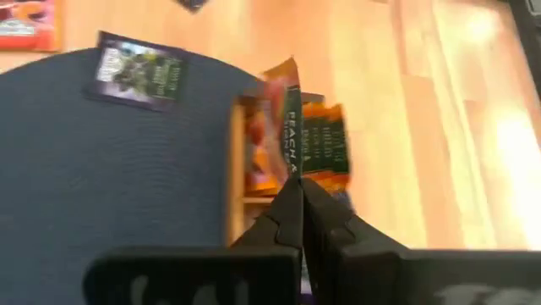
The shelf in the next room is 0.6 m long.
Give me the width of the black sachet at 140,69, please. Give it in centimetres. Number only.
7.1
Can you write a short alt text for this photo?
A black gripper reaches over an open wooden box of colourful sachets, with a dark round-edged surface and a wood floor around it.
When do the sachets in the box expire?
I can't tell from the photo.
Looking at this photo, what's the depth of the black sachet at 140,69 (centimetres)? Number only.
24.8
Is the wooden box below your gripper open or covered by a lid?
It's open.
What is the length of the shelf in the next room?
0.6 m
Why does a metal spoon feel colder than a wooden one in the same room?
Metal conducts heat away from your skin faster than wood does, so it feels colder even at the same temperature.
